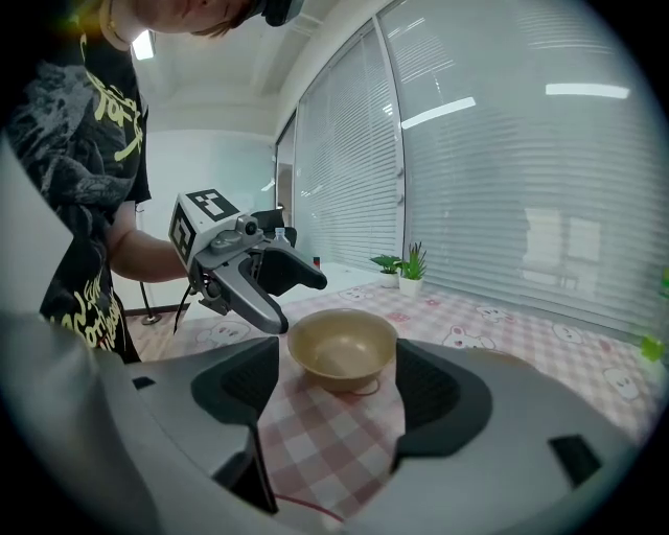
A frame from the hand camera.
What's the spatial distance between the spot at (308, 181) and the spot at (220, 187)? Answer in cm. Somewhere around 150.6 cm.
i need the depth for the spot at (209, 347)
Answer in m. It's 0.181 m away.
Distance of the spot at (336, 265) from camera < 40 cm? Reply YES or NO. NO
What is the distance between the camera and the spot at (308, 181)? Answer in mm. 1085 mm, roughly.
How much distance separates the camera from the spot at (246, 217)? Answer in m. It's roughly 0.187 m from the lens.
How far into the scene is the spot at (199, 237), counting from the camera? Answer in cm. It's roughly 12.6 cm from the lens.
